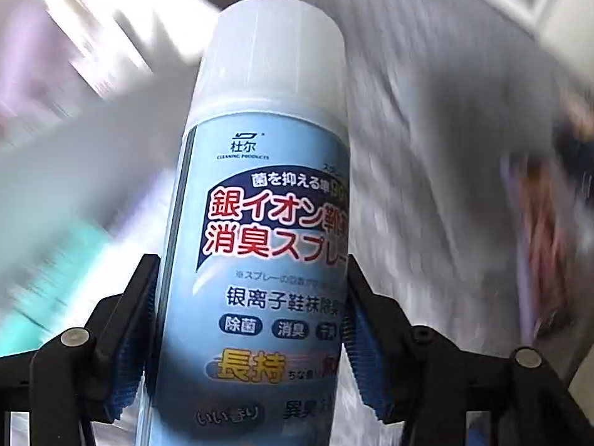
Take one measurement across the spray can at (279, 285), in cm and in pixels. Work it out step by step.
Physical span ≈ 4.5 cm
Edges: (161, 272), (345, 293)
Apparent span = √((345 - 161)² + (293 - 272)²) = 185 px
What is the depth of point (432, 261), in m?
0.265
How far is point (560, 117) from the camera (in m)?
0.456
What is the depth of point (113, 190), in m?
0.250
